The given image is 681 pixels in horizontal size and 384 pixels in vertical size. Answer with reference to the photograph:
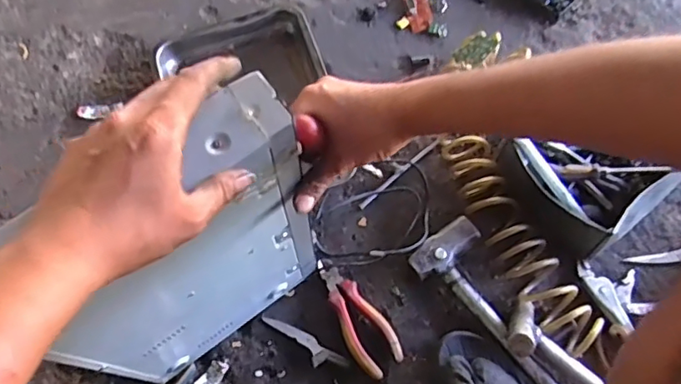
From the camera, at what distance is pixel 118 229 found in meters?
0.323

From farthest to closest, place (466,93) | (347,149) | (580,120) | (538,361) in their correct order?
(538,361) > (347,149) > (466,93) > (580,120)

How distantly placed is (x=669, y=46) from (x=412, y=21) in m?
0.701

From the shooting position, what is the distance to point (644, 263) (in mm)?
796

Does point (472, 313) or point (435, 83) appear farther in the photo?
point (472, 313)

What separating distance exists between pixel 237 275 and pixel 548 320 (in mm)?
427

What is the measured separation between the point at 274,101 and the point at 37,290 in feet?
0.666

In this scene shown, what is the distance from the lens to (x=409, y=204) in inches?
32.91

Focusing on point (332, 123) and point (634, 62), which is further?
point (332, 123)

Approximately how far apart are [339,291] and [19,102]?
2.026ft

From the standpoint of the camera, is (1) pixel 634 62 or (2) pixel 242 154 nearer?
(1) pixel 634 62

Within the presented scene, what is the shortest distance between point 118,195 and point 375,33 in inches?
29.31

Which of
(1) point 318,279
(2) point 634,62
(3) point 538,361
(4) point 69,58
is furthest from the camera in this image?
(4) point 69,58

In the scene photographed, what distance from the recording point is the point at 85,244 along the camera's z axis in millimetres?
310

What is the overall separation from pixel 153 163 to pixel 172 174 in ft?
0.044

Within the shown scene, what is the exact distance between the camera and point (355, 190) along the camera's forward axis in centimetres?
85.3

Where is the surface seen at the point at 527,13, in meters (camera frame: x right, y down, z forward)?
(0.322, -0.307, 0.979)

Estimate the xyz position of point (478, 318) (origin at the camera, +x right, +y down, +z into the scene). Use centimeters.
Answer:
(18.5, 16.9, 75.9)

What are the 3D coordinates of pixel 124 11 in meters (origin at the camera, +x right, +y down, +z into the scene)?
(-0.384, -0.321, 1.010)

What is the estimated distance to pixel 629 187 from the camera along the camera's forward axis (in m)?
0.782

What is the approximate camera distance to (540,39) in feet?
3.210

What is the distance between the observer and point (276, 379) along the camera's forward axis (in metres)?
0.755

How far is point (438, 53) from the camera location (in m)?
0.963
